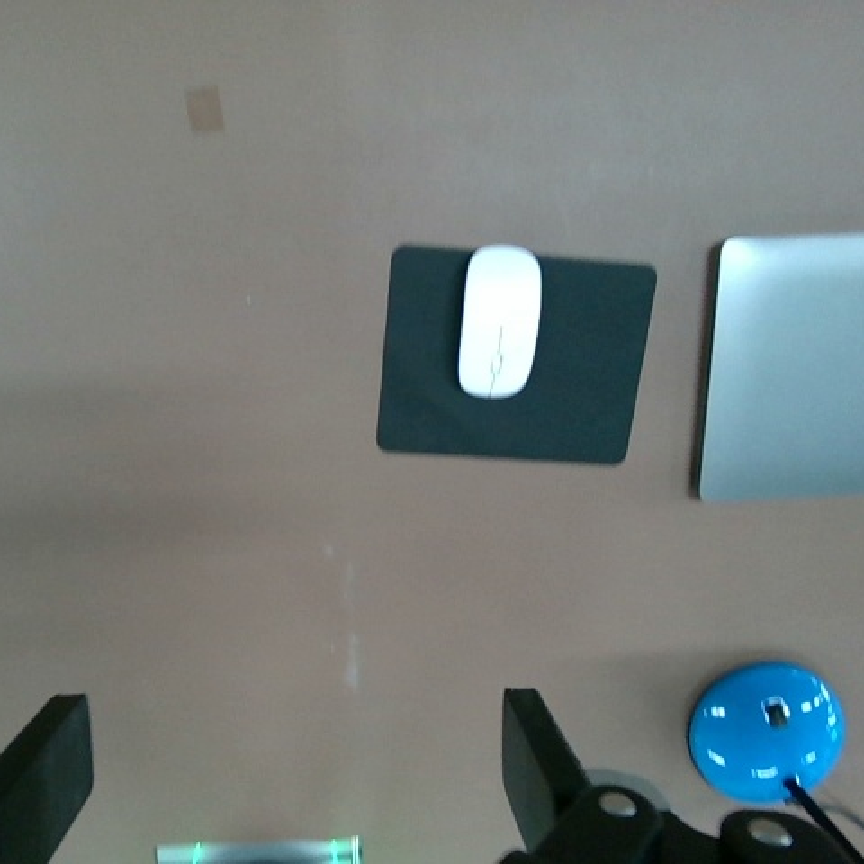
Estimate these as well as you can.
1. From the camera, how far is the mouse seen at (504, 274), in mm? No need to be exact. Just the number.
519
2. Hey, how wide's the mouse seen at (504, 274), in mm? No need to be exact. Just the number.
58
3. The mouse seen at (504, 274), length end to end, in mm? No need to be exact. Just the number.
116
